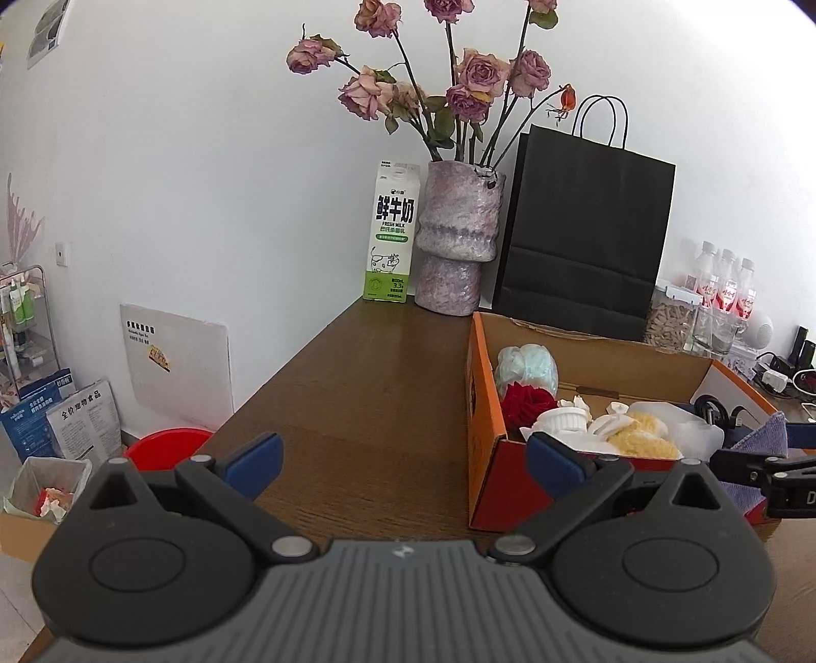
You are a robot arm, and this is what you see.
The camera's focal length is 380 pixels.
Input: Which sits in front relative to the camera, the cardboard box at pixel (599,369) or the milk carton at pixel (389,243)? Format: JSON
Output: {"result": "cardboard box"}
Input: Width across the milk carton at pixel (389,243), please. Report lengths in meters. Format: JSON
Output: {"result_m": 0.068}
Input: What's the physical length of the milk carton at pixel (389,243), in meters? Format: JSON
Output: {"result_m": 0.229}
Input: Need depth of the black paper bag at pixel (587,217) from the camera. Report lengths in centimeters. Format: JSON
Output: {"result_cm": 51.6}
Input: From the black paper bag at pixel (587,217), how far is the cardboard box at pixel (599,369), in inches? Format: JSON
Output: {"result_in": 10.3}
